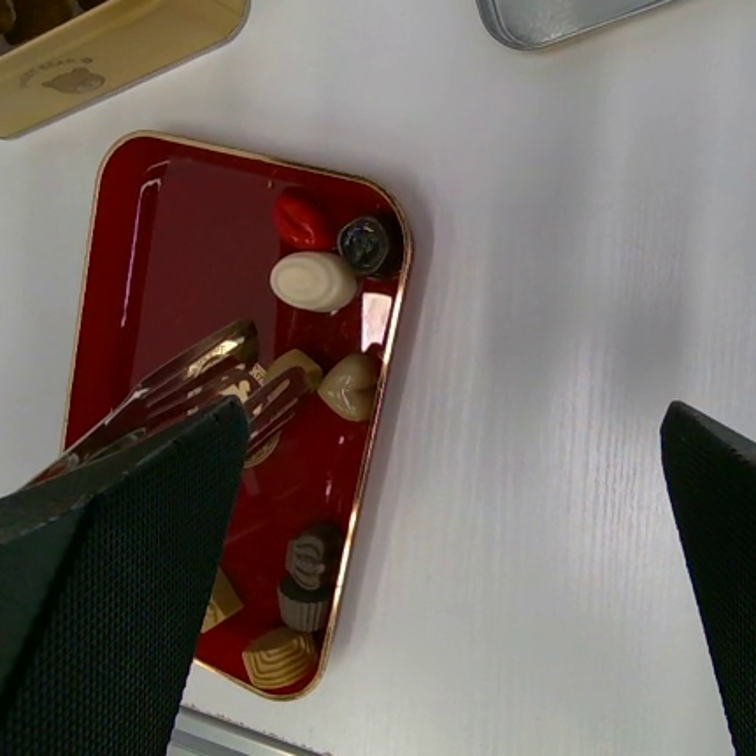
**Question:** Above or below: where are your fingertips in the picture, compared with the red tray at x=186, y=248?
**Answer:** Below

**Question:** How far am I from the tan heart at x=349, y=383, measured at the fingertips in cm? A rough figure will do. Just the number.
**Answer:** 15

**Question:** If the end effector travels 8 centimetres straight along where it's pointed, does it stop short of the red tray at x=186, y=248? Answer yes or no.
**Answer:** Yes

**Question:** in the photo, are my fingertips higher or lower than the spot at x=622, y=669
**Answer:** Higher

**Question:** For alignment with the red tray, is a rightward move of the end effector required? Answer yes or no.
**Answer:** No

